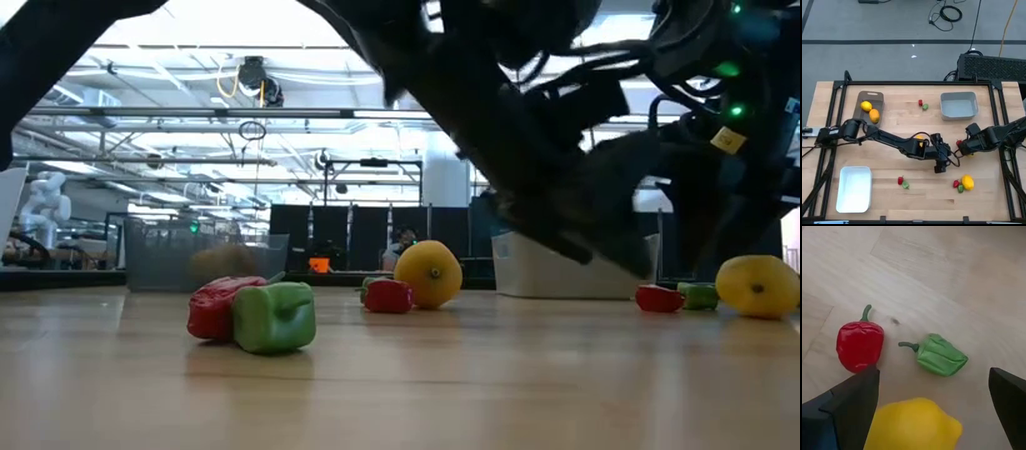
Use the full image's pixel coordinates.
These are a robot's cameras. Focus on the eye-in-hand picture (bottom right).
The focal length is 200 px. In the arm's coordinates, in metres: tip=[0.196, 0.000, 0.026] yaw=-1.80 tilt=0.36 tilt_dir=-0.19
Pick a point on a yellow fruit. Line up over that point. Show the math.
Yellow fruit: at (912, 425)
Going straight down, the gripper lands at: (935, 368)
Error right in the image ≈ -0.014 m
Error up in the image ≈ -0.029 m
Image right, in the arm's axes = (cos(yaw), sin(yaw)) = (cos(-1.80), sin(-1.80)) = (-0.227, -0.974)
Image up, in the arm's axes = (-sin(yaw), cos(yaw)) = (0.974, -0.227)
Move = error right × image right + error up × image up = -0.014 × (-0.227, -0.974) + (-0.029) × (0.974, -0.227) = (-0.025, 0.020) m
Goal = tip + move = (0.196, 0.000) + (-0.025, 0.020) = (0.171, 0.020) m
Distance to move = √((-0.025)² + 0.020²) = 0.032 m
Lined up to begin with (within 0.02 m)? 0.032 ≥ 0.02, so no
